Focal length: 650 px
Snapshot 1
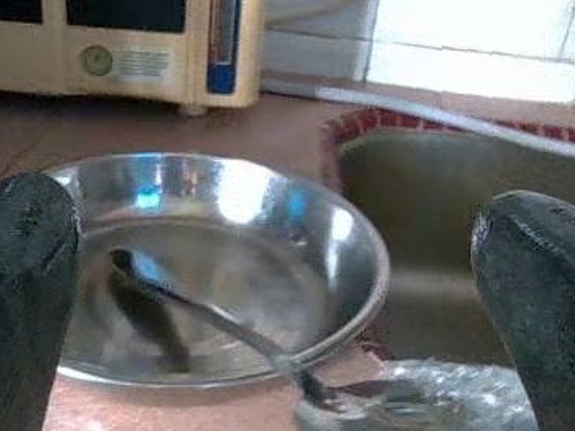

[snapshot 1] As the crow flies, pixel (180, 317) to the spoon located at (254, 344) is 1.2 inches.
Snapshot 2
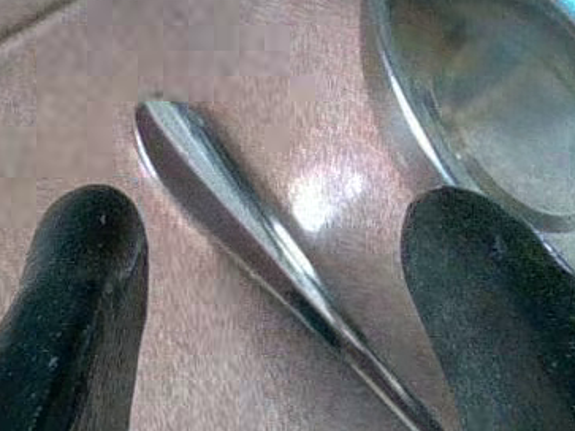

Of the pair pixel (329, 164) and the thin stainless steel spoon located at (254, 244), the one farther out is pixel (329, 164).
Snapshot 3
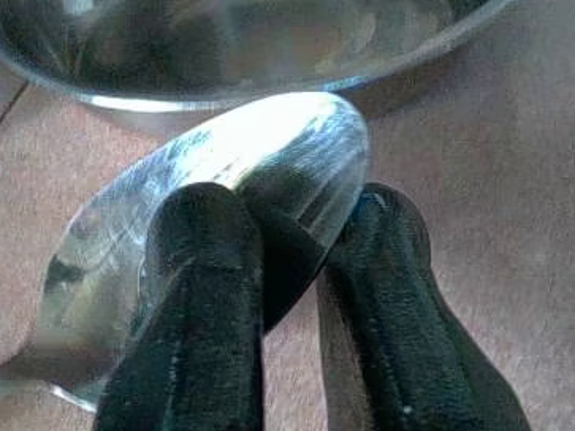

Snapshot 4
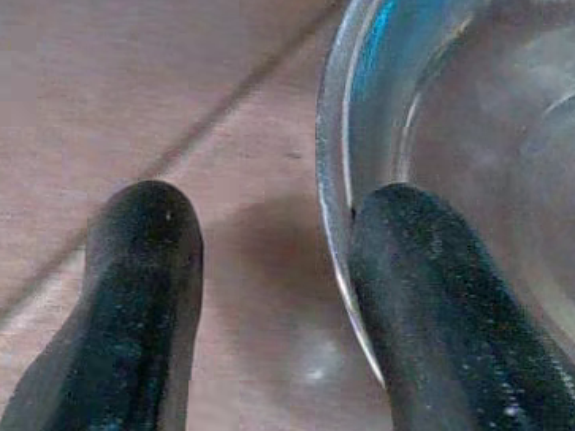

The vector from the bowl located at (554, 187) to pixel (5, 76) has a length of 4.9 inches.
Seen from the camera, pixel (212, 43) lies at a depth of 5.8 inches.
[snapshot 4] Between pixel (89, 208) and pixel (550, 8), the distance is 5.0 inches.
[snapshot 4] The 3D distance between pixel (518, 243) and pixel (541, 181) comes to 0.7 inches.
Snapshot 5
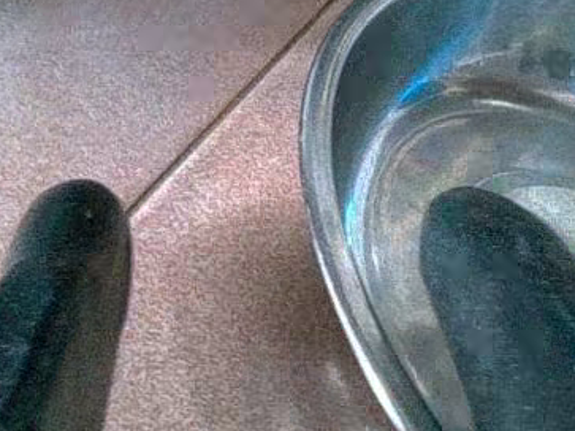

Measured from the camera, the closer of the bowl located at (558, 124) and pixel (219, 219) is pixel (219, 219).
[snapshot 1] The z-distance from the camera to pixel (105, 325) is 9.4 inches.
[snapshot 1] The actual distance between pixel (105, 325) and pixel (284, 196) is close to 4.1 inches.
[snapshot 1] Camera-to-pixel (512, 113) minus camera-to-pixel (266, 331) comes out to 11.4 inches.
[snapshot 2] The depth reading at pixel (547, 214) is 7.9 inches.
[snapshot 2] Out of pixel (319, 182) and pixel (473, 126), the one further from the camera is pixel (473, 126).
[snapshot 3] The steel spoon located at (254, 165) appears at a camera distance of 4.5 inches.
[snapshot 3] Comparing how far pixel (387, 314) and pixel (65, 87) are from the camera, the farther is pixel (65, 87).
